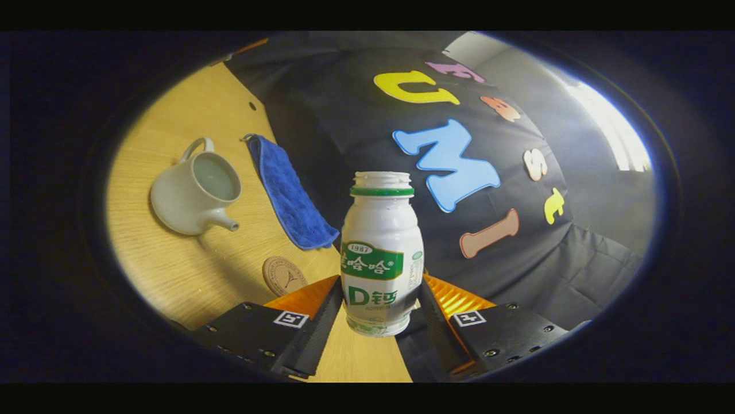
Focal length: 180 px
<question>Find the depth of pixel (331, 287). Answer in a sentence.</question>
<answer>Pixel (331, 287) appears at a camera distance of 12.4 cm.</answer>
<question>Tell me if pixel (393, 196) is beyond 5 cm from the camera. (Y/N)</question>
<answer>Y</answer>
<question>I'm checking: pixel (298, 293) further than 4.8 cm from the camera? (Y/N)</question>
<answer>Y</answer>
